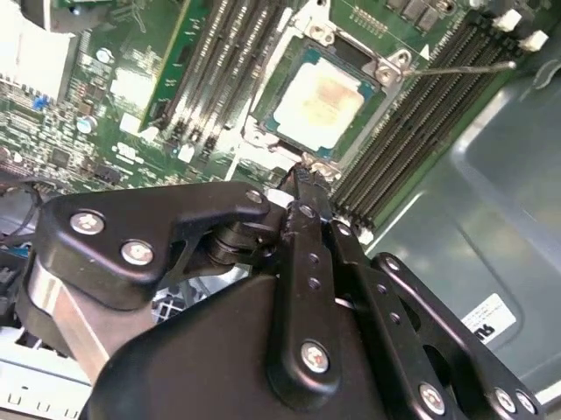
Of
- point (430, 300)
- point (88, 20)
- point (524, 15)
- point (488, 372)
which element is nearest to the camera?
point (488, 372)

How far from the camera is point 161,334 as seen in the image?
0.199 feet

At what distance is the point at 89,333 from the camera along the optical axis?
0.062 metres

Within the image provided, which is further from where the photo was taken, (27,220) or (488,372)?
(27,220)

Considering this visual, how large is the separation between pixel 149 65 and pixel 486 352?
0.207m

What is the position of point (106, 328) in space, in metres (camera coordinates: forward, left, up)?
(0.063, 0.032, -0.022)

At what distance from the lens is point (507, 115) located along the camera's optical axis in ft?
0.660

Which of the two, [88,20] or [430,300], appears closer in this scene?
[430,300]

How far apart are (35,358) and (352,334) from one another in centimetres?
22.9

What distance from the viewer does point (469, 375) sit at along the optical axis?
0.086 metres

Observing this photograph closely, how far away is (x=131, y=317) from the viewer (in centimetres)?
6.8

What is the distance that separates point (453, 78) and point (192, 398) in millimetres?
217

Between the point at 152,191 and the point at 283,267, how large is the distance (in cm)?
3.9

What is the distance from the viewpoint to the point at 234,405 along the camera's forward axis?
55 millimetres

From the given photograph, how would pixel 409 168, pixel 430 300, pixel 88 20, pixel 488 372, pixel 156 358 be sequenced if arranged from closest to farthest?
pixel 156 358 → pixel 488 372 → pixel 430 300 → pixel 88 20 → pixel 409 168

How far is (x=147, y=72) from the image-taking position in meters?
0.201

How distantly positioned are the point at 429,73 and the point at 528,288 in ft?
0.399

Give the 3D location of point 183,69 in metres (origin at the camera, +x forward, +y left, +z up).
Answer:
(0.192, 0.053, 0.077)

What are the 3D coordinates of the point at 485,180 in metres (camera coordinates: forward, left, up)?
(0.193, -0.116, 0.016)

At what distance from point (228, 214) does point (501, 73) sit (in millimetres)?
194

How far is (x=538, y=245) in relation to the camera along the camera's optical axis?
0.150 meters

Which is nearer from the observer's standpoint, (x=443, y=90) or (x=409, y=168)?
(x=443, y=90)

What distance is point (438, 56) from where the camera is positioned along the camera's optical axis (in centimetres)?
19.7
